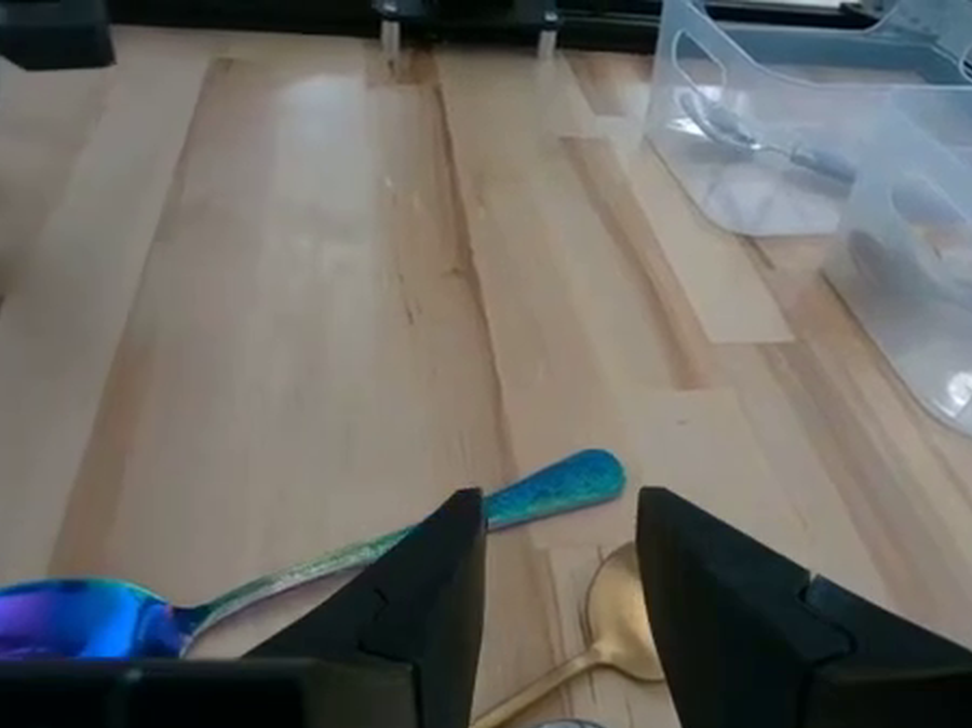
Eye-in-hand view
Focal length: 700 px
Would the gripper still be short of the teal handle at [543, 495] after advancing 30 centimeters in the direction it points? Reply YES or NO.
NO

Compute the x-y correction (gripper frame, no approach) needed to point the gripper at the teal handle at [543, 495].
right: 0.1 centimeters, down: 5.7 centimeters

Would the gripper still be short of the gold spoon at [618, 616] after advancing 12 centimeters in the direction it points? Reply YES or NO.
NO

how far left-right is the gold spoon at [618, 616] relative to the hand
right: 2.1 centimeters

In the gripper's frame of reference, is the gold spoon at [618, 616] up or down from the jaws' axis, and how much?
down: 7.4 centimeters

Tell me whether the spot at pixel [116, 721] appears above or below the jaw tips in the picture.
below

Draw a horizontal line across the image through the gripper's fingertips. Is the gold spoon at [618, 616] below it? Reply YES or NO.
YES

